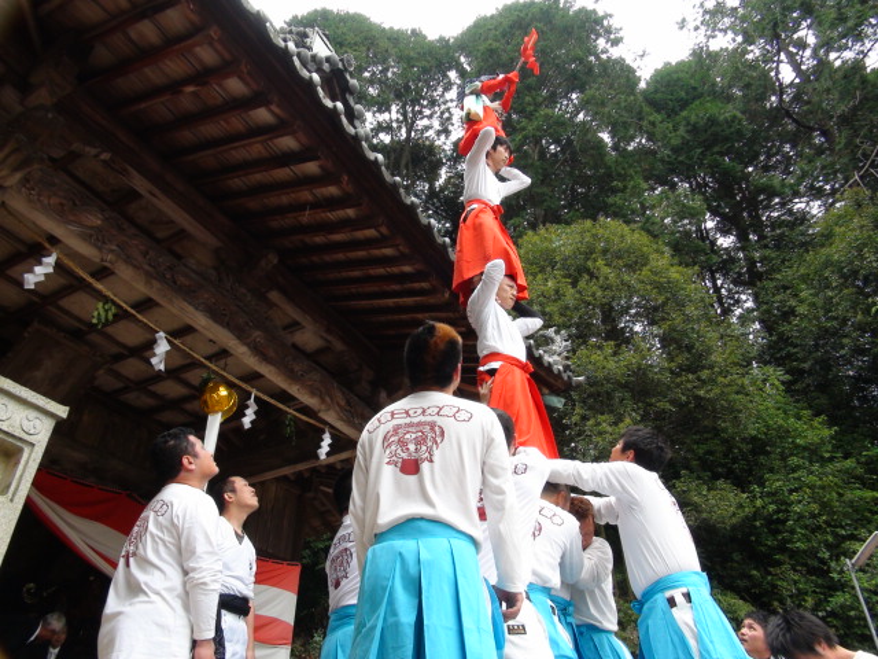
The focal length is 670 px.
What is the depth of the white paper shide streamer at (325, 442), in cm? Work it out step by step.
Edges: (328, 429), (319, 460)
Physical size ≈ 28.4 cm
Apparent size = √((328 − 319)² + (460 − 429)²) = 32 px
Depth = focal length × physical size ÷ apparent size = 670 × 28.4 ÷ 32 = 594.6 cm
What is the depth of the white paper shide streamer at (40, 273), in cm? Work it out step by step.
Edges: (23, 286), (57, 256)
Physical size ≈ 27.6 cm
Apparent size = √((57 − 23)² + (286 − 256)²) = 45 px
Depth = focal length × physical size ÷ apparent size = 670 × 27.6 ÷ 45 = 410.9 cm
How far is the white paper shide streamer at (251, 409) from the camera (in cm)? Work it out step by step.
Edges: (254, 394), (245, 429)
Physical size ≈ 30.7 cm
Apparent size = √((254 − 245)² + (429 − 394)²) = 36 px
Depth = focal length × physical size ÷ apparent size = 670 × 30.7 ÷ 36 = 571.4 cm
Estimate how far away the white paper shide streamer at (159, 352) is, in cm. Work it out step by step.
Edges: (164, 333), (156, 371)
Physical size ≈ 27.6 cm
Apparent size = √((164 − 156)² + (371 − 333)²) = 39 px
Depth = focal length × physical size ÷ apparent size = 670 × 27.6 ÷ 39 = 474.2 cm
